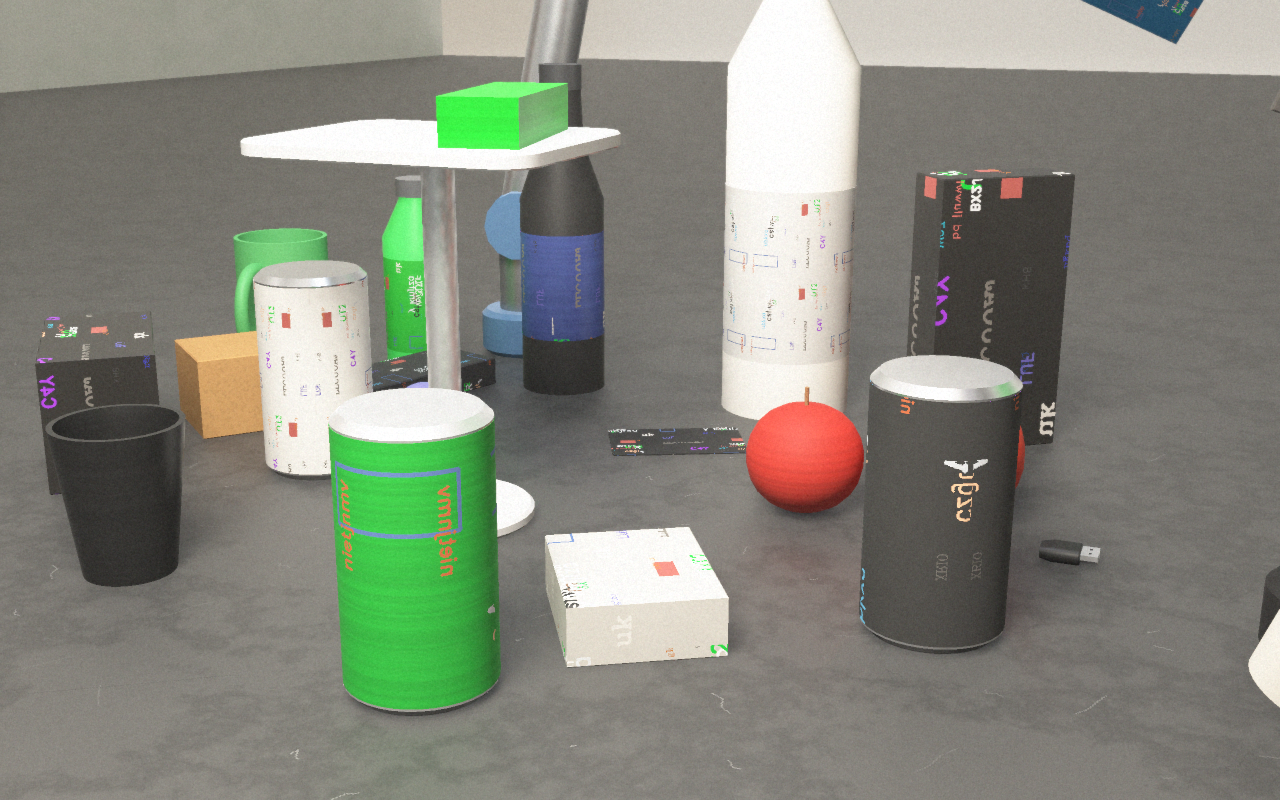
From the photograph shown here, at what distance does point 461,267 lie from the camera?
60.22 inches

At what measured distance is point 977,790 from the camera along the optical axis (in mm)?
543

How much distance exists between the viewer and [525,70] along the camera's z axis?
1120mm

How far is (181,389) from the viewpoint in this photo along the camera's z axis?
997 mm

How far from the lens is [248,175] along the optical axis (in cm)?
224.4

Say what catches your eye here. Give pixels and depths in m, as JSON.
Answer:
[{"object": "plug", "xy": [1068, 552], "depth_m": 0.750}, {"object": "cup", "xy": [122, 489], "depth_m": 0.704}]

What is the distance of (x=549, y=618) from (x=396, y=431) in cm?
16.3

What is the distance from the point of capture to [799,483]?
0.80 meters

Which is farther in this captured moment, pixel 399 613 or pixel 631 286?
pixel 631 286

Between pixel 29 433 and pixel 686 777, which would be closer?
pixel 686 777

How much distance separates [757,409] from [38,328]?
0.65m

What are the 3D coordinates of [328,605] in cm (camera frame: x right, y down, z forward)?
(-14.8, 9.8, 70.2)

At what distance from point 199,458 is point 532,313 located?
10.15 inches

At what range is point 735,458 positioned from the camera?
92.0cm

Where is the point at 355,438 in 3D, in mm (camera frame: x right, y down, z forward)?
(-109, 15, 565)

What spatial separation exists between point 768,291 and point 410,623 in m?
0.46

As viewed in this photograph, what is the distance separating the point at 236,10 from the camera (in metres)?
4.70

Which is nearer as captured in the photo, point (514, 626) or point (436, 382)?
point (514, 626)
